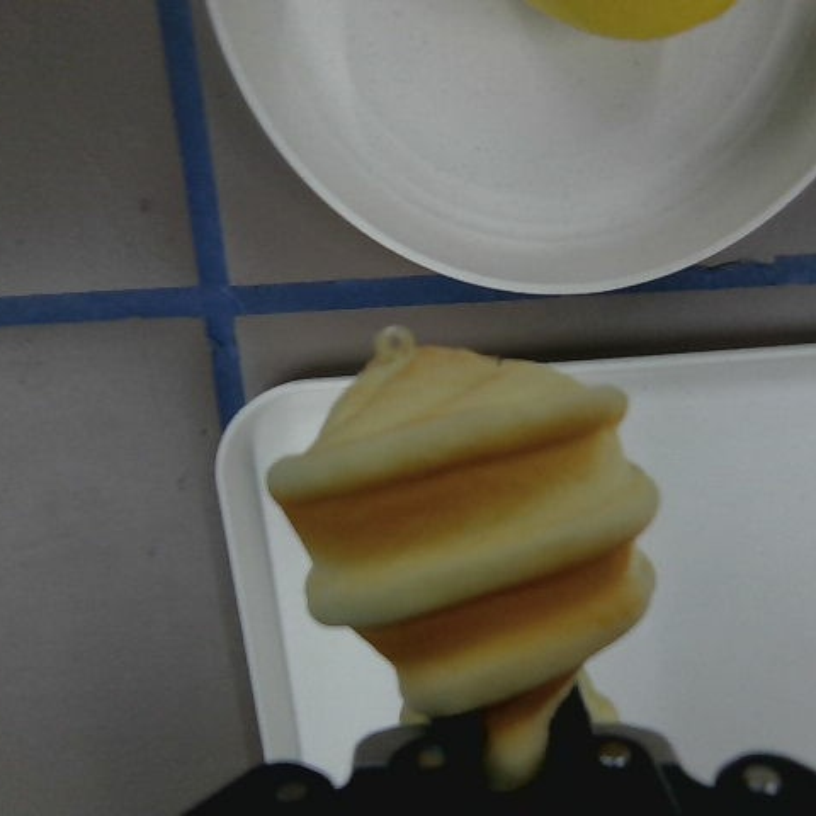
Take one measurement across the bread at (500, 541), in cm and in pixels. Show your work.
Physical size ≈ 5.7 cm
Opposite edges: (334, 404), (616, 637)
Size in pixels = √((616 - 334)² + (637 - 404)²) = 366 px
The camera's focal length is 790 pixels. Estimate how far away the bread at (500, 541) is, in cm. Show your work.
Distance from the camera = focal length × physical size / size in pixels = 790 × 5.7 / 366 = 12.3 cm
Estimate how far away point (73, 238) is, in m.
0.258
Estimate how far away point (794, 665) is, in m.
0.305
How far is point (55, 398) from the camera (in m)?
0.274
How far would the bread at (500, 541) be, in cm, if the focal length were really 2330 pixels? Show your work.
Distance from the camera = focal length × physical size / size in pixels = 2330 × 5.7 / 366 = 36.3 cm
